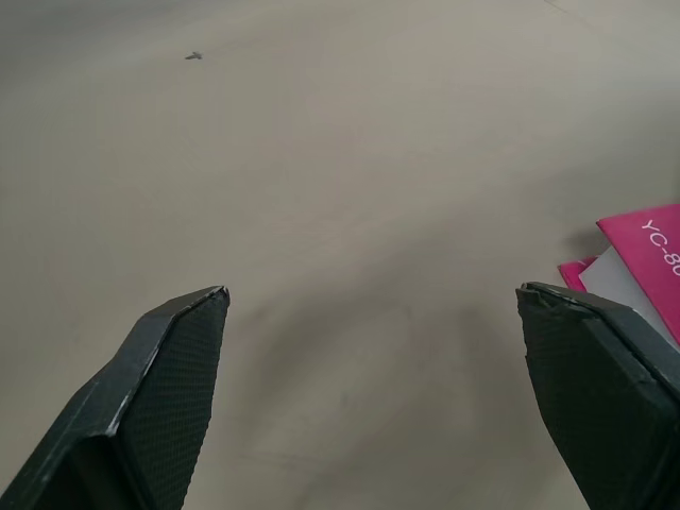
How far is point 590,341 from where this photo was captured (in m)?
0.071

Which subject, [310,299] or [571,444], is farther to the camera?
[310,299]

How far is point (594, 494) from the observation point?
6.9 cm

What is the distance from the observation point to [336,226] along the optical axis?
0.149 m

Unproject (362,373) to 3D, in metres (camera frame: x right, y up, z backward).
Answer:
(0.008, -0.034, -0.119)

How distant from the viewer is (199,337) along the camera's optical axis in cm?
8.2

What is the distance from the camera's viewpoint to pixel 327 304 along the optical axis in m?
0.132

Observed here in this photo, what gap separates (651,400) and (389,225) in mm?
99

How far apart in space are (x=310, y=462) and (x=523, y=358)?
0.205 feet

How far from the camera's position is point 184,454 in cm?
7.1

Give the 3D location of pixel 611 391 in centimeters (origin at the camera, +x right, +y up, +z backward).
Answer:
(4.4, -2.2, -6.5)

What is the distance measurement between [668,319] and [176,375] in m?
0.125

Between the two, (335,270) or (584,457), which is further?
(335,270)

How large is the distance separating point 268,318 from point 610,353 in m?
0.089

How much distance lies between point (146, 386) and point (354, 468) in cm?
6.4

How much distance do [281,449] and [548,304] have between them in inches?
2.88

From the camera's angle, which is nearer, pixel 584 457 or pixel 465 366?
pixel 584 457

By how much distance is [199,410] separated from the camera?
0.079 m

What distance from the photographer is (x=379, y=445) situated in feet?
0.350

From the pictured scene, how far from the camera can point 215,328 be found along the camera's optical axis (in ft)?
0.302

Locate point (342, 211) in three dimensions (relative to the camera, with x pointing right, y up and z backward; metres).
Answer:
(0.003, 0.016, -0.153)
